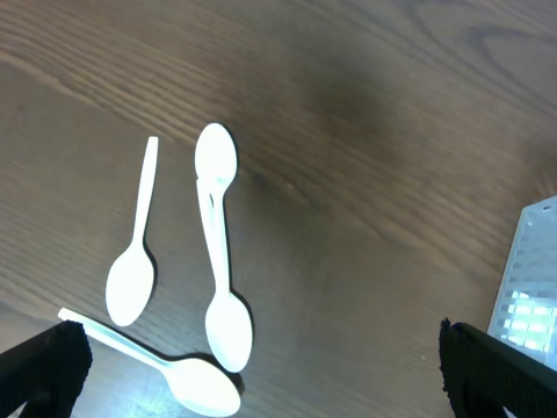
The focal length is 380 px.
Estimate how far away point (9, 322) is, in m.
0.314
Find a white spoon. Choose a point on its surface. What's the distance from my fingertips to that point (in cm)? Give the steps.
Where the fingertips would meet: at (256, 343), depth ≈ 9.5 cm
White spoon: at (130, 283), depth ≈ 32.2 cm
Forward = object depth − fingertip depth = 32.2 − 9.5 = 22.7 cm
Right of the fingertips ≈ -11.0 cm
Down from the fingertips ≈ 3.0 cm
Straight-line distance = √(forward² + right² + down²) = √(22.7² + (-11.0)² + 3.0²) = 25.4 cm
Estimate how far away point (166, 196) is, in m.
0.344
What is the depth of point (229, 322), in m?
0.322
